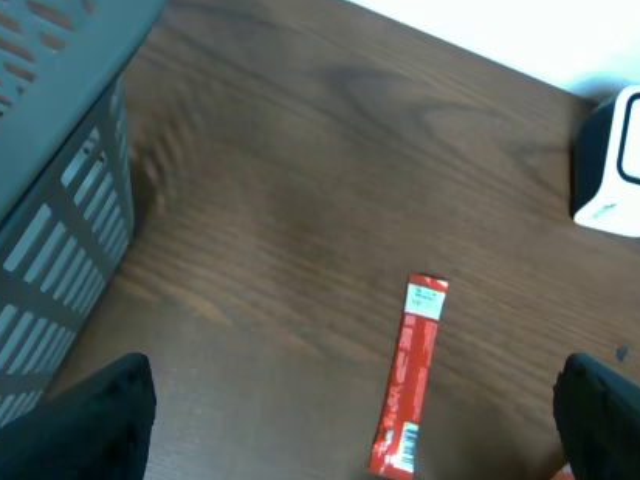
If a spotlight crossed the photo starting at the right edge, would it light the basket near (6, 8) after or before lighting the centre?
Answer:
after
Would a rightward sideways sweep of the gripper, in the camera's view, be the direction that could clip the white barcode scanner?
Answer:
yes
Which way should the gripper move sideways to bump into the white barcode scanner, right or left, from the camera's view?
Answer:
right
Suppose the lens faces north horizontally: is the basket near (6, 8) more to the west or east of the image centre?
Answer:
west
